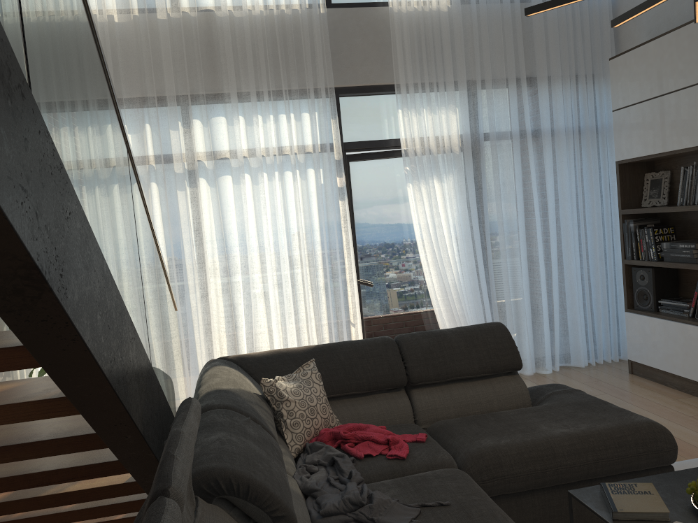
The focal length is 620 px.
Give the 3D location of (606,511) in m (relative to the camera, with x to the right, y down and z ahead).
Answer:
(0.88, 0.86, 2.12)

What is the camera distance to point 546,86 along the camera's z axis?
5064 millimetres

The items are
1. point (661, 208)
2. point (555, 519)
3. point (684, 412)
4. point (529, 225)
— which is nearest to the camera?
point (555, 519)

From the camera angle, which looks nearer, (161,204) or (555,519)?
(555,519)

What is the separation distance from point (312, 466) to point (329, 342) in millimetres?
2332

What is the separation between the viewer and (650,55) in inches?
171

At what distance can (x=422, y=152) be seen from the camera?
4.90 metres

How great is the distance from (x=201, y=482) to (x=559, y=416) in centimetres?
186

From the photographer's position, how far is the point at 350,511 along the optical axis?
2.11 m

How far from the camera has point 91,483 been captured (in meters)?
2.33

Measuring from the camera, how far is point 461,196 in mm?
4936

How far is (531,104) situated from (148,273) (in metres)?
3.90

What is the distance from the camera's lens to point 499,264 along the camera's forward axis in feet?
16.8

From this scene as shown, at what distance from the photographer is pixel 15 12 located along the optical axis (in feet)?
3.51

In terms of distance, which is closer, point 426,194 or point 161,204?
point 161,204

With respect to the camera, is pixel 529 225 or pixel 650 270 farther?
pixel 529 225

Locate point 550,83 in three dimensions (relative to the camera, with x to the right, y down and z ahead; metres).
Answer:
(1.66, -1.47, 5.12)

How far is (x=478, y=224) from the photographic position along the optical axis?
4.99 metres

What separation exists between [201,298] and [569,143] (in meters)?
3.23

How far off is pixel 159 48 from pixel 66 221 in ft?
12.8

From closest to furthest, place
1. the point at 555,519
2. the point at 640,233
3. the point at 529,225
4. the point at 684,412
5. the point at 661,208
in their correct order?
the point at 555,519, the point at 684,412, the point at 661,208, the point at 640,233, the point at 529,225

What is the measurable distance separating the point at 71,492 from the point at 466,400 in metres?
1.89

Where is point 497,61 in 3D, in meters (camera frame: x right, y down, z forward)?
(1.19, -1.61, 4.98)
